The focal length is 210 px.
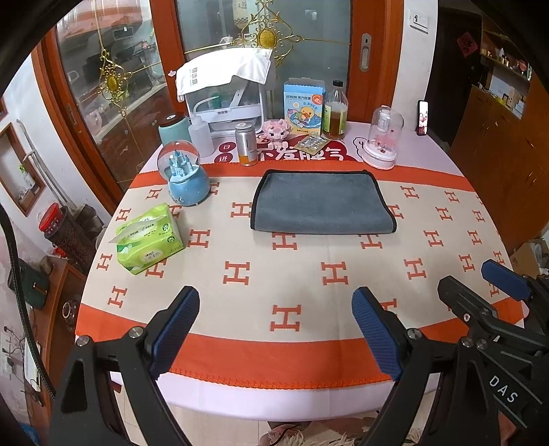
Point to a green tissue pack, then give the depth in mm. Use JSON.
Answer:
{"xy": [149, 238], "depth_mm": 348}

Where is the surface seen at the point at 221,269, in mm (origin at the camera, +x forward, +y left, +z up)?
(373, 94, -67)

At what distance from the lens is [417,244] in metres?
0.38

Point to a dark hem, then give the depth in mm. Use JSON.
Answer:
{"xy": [316, 171], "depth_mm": 500}

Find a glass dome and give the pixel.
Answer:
[383, 142]

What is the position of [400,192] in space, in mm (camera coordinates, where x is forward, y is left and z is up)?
(471, -332, 104)

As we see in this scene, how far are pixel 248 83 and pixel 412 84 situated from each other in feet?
2.11

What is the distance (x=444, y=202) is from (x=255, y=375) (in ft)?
2.02

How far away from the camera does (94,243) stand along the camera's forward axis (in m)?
1.17

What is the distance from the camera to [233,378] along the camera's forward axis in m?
0.26

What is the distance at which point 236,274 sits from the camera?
367 millimetres

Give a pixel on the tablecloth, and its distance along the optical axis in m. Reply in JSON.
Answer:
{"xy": [285, 274], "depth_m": 0.362}

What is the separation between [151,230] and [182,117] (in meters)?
0.38

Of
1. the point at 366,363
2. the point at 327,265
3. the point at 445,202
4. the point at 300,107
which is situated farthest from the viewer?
the point at 300,107

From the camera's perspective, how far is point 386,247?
1.247 feet

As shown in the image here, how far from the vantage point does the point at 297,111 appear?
1.925 ft

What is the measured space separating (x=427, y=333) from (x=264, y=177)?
0.47 m

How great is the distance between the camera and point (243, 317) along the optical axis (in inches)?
12.61

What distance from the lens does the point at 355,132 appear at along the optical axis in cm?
65.8

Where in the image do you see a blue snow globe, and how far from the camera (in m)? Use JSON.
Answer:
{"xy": [185, 177], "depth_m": 0.421}

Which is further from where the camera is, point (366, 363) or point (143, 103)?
point (143, 103)

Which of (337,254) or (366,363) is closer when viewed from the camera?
(366,363)
